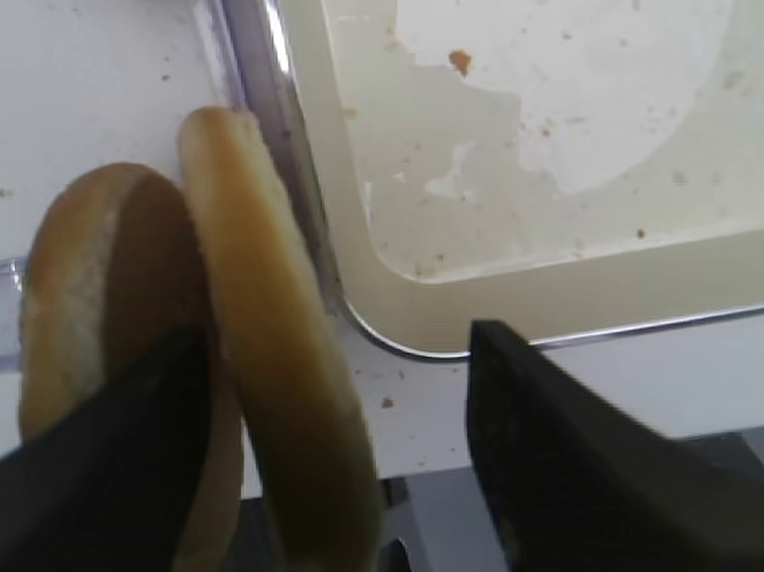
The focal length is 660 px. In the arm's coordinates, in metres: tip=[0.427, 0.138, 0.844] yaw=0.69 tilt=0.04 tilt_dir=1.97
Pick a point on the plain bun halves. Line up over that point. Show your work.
Plain bun halves: at (267, 345)
Spot straight below the gripper: (339, 370)
Error right in the image ≈ -0.010 m
Error up in the image ≈ 0.019 m
Image right, in the arm's axes = (cos(yaw), sin(yaw)) = (cos(0.69), sin(0.69)) = (0.771, 0.637)
Image up, in the arm's axes = (-sin(yaw), cos(yaw)) = (-0.637, 0.771)
Move = error right · image right + error up · image up = -0.010 · (0.771, 0.637) + 0.019 · (-0.637, 0.771) = (-0.020, 0.008) m
New position = tip + move = (0.427, 0.138) + (-0.020, 0.008) = (0.407, 0.146) m
Distance to move = √((-0.020)² + 0.008²) = 0.022 m
Already lined up (within 0.02 m)? 0.022 ≥ 0.02, so no
